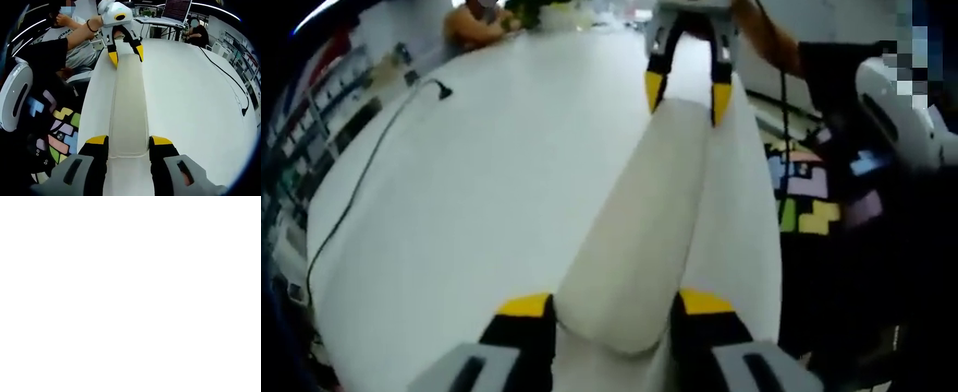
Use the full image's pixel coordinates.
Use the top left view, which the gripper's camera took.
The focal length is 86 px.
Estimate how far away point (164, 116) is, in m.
0.149
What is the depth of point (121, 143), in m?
0.101
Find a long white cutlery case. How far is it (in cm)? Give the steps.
Pixel: (129, 112)
Edges: (112, 105), (146, 105)
Size in the image = 146 - 112 = 34 px
Actual size ≈ 5.3 cm
Distance from the camera = focal length * actual size / size in the image = 86 * 5.3 / 34 = 13.4 cm
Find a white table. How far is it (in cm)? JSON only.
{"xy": [196, 102], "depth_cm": 15.9}
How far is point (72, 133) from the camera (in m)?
0.163
